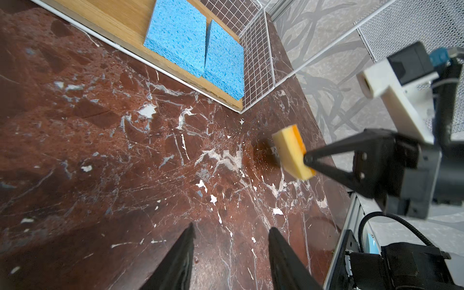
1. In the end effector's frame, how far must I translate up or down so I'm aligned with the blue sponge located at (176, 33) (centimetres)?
You'd move 11.4 centimetres up.
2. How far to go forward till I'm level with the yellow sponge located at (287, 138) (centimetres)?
Estimated 14.1 centimetres.
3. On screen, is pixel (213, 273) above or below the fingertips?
In the camera image, pixel (213, 273) is below the fingertips.
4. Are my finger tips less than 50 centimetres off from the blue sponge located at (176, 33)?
yes
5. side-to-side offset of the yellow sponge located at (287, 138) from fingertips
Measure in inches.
About 3.2 inches to the right.
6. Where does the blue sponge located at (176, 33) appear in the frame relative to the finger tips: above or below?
The blue sponge located at (176, 33) appears above the finger tips in the frame.
